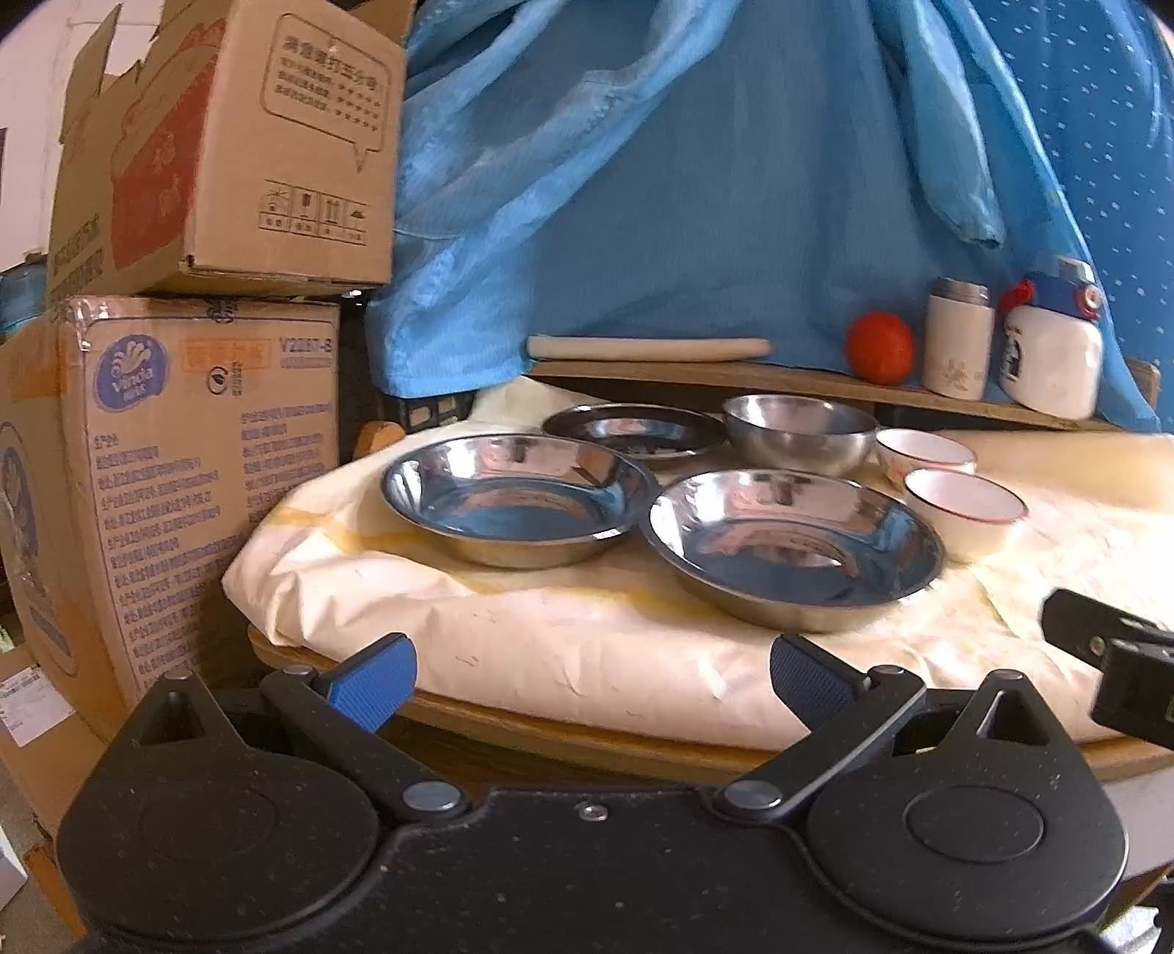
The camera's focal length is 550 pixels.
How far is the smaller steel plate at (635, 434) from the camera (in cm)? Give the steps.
Actual span ≈ 15.2 cm
Edges: (546, 420), (720, 445)
Span in the image = √((720 − 546)² + (445 − 420)²) = 176 px
Depth = focal length × actual span ÷ span in the image = 550 × 15.2 ÷ 176 = 47.5 cm
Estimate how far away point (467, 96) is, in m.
0.311
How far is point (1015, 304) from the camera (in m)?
0.393
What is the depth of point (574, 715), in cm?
18.8
